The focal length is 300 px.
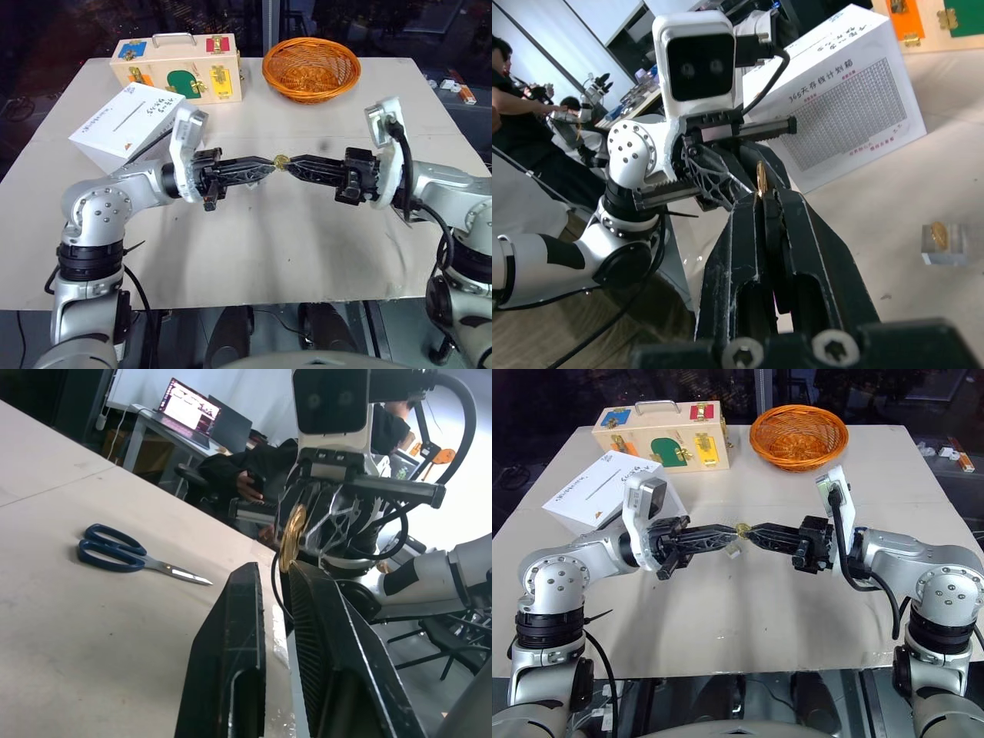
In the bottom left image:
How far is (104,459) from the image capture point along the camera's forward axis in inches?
23.26

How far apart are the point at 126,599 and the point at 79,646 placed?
0.256ft

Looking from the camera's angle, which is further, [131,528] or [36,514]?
[131,528]

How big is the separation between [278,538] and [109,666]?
19.0cm

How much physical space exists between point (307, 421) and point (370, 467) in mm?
46

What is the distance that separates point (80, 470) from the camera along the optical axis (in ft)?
1.657

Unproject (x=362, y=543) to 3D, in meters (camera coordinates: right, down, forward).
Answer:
(0.118, -0.012, 0.310)

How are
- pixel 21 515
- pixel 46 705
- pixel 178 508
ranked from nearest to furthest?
1. pixel 46 705
2. pixel 21 515
3. pixel 178 508

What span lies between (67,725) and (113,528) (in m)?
0.255

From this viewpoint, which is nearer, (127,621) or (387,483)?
(387,483)

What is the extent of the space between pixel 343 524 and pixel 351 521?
1.3 centimetres

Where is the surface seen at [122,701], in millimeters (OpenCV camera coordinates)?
(-93, 111, 227)

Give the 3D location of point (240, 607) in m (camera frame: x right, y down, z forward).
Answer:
(-0.001, 0.012, 0.071)

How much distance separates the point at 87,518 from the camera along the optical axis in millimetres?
398

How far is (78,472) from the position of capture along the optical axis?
495 millimetres

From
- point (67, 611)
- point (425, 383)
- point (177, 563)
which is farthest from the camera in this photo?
point (177, 563)

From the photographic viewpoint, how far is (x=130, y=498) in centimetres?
51.4

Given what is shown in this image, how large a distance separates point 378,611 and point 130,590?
273 millimetres

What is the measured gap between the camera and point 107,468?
57.0cm

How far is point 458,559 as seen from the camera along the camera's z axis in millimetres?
300

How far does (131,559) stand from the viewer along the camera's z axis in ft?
1.208

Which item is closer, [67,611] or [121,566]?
[67,611]

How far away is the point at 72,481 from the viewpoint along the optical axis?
45.9 cm
